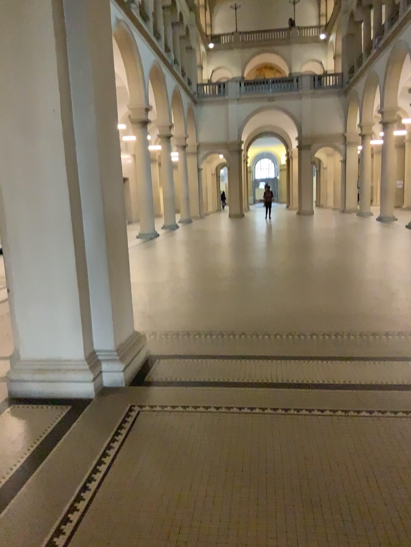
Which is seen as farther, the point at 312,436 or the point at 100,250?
the point at 100,250

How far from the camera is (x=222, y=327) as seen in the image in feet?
16.0

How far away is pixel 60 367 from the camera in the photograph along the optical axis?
3.57m

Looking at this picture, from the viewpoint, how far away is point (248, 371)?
3.85 m

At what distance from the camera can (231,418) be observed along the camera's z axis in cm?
308

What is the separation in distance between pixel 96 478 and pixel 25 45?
293cm

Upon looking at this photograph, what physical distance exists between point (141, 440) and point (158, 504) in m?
0.66

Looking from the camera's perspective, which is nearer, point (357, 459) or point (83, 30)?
point (357, 459)

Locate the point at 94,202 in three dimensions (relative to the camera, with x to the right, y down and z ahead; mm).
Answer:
(-893, -523, 3678)

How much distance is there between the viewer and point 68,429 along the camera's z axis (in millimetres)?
3012

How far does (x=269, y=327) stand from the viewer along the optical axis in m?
4.79

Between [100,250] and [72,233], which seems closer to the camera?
[72,233]

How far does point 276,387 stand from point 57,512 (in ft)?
6.12

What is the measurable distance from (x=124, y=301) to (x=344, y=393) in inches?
75.0

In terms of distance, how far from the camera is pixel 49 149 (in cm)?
334

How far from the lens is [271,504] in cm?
220

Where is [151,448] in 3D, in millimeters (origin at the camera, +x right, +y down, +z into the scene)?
(-319, 1100, 2754)

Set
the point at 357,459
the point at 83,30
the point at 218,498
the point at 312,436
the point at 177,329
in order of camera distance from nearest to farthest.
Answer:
the point at 218,498 → the point at 357,459 → the point at 312,436 → the point at 83,30 → the point at 177,329

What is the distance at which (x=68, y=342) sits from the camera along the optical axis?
357 centimetres

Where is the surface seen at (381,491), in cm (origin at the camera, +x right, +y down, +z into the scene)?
(89, 113, 229)

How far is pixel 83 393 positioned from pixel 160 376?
67 cm

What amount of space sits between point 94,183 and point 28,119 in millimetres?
664

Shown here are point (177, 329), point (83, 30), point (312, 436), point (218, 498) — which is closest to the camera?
point (218, 498)
